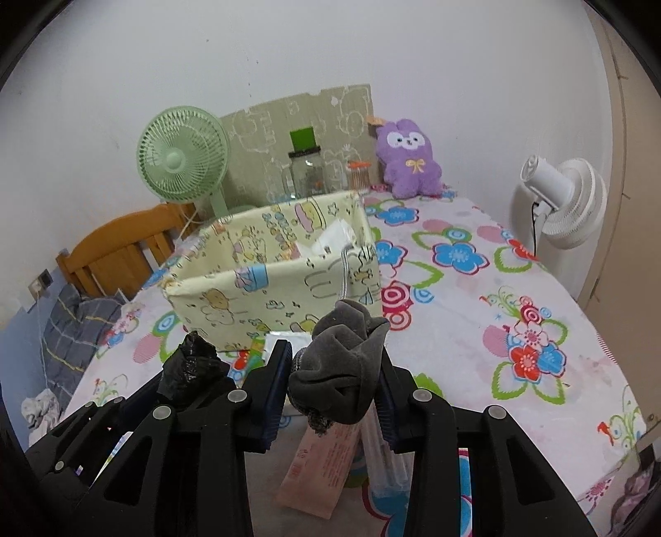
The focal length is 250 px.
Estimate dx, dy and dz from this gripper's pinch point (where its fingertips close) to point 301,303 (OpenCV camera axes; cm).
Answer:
(-2.3, -2.0, 7.8)

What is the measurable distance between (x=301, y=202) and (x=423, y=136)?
41.3 cm

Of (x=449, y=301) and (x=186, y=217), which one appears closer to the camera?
(x=449, y=301)

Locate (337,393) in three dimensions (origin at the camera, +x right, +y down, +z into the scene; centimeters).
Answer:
(0.3, 3.9, 8.4)

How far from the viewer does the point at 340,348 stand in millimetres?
91

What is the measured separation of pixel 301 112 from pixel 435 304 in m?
0.569

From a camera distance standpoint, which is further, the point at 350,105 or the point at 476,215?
the point at 350,105

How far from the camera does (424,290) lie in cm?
27.6

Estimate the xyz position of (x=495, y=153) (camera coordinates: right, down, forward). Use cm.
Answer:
(49.8, -38.8, 56.8)

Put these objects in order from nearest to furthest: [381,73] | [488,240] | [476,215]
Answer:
[488,240], [476,215], [381,73]

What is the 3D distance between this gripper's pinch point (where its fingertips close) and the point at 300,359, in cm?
3.1

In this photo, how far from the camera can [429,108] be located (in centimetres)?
51.8

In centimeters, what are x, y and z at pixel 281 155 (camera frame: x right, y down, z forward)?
(-12.5, -33.8, 60.8)

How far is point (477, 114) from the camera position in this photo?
50.7 cm

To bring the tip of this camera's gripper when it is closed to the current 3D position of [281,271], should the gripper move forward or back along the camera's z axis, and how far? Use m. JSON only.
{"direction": "forward", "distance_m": 0.057}

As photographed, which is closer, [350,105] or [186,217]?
[350,105]

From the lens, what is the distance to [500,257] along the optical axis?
0.295 metres

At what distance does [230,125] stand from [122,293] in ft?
2.612

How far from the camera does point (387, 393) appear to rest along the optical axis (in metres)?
0.081

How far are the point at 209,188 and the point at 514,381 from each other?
585mm

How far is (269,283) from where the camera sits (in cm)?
19.3

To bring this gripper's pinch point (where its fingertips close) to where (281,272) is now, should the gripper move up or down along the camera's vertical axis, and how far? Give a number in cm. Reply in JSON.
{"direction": "up", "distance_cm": 4.5}

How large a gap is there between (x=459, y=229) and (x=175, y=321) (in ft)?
1.534

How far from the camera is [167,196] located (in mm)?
453

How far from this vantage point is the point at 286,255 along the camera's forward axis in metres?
0.342

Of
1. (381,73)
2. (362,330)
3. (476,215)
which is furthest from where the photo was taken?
(381,73)

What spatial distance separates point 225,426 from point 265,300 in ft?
0.482
